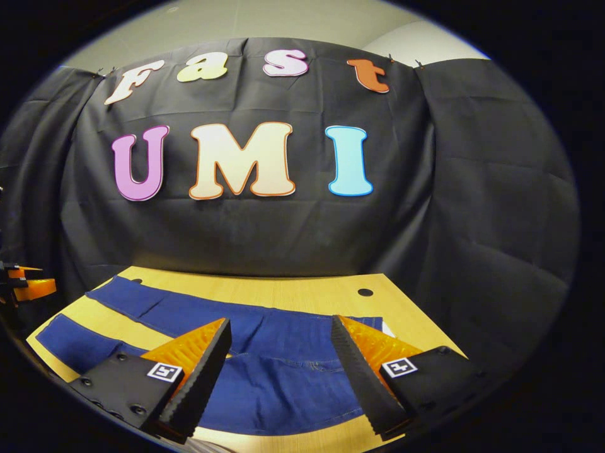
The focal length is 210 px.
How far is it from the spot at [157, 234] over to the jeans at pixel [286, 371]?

62.3 centimeters.

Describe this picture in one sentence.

A gripper with two black and orange fingers is held over dark blue trousers laid on a light wooden table, with colorful letters on a black curtain behind.

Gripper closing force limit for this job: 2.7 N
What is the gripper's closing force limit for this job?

The closing force limit is 2.7 N.

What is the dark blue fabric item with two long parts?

A pair of trousers, probably jeans

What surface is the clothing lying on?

It is lying on a light yellowish wooden table.

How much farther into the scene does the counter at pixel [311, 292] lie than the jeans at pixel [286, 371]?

31.8 centimeters.

